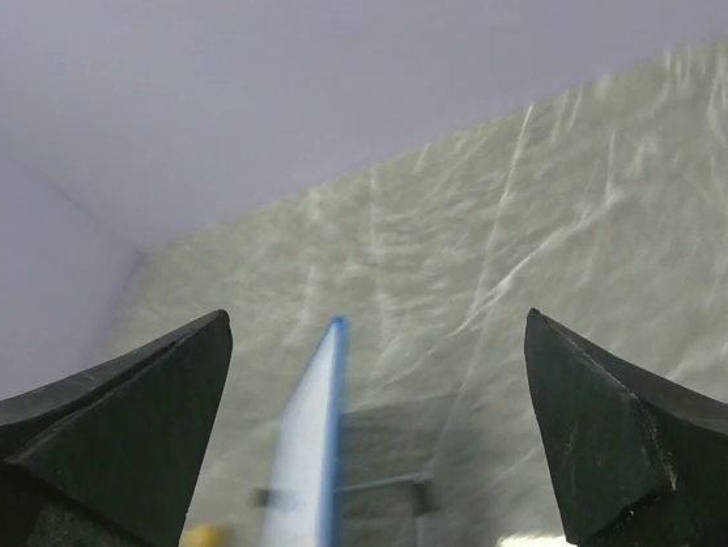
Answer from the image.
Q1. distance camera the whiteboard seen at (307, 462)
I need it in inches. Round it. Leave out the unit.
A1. 15

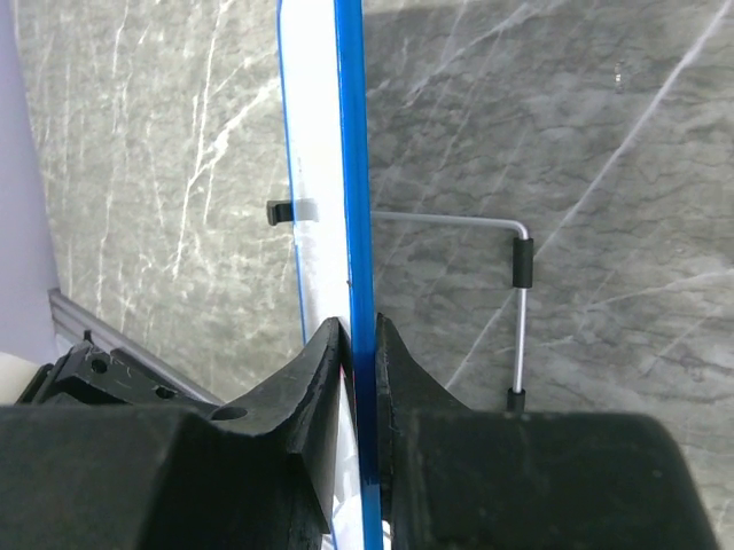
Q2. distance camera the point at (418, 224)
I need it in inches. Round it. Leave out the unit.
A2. 11

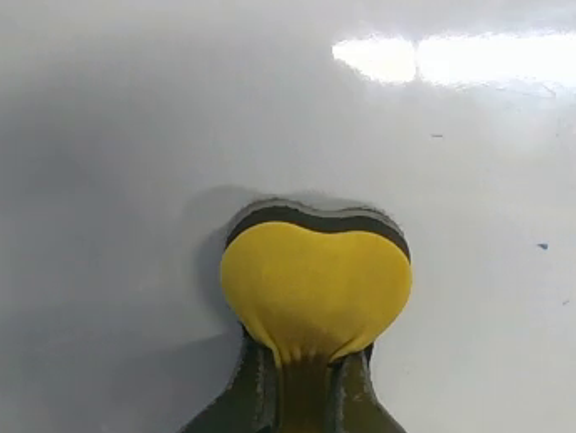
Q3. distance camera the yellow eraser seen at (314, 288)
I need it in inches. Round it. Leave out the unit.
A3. 5

